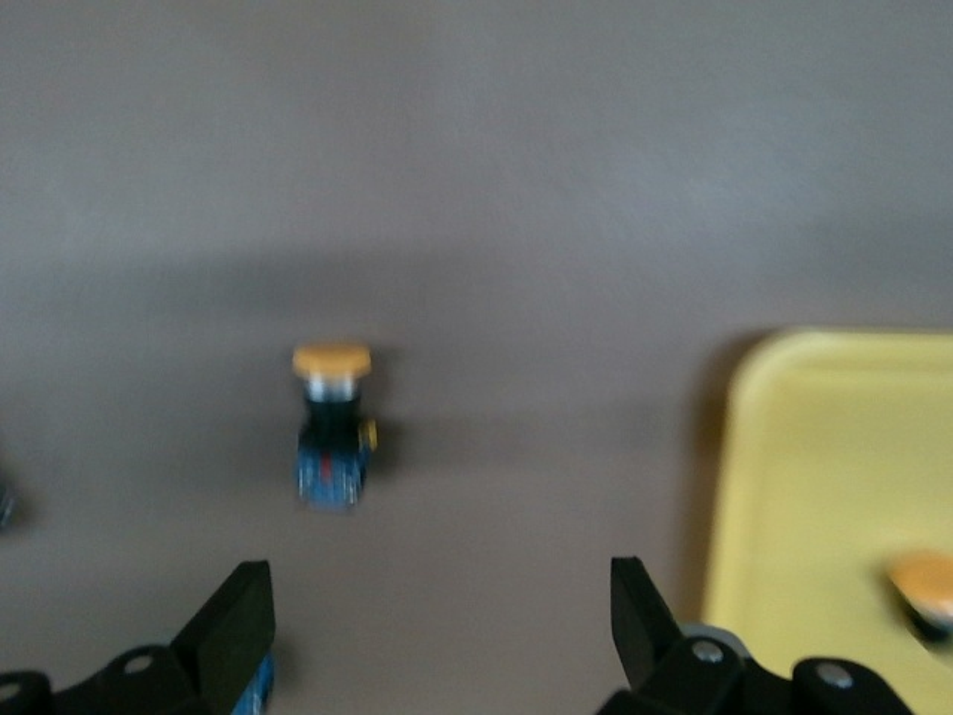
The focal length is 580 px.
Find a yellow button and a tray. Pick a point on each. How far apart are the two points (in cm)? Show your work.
Yellow button: pixel (923, 584), depth ≈ 30.6 cm
Tray: pixel (834, 507), depth ≈ 31.7 cm
Offset in the image plane ≈ 5.6 cm
Depth offset = 31.7 - 30.6 = 1.1 cm
Distance = sqrt(offset in the image plane^2 + depth offset^2) = sqrt(5.6^2 + 1.1^2) = 5.7 cm
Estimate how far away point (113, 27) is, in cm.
27.7
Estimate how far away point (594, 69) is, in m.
0.276
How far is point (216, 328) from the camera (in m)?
0.305
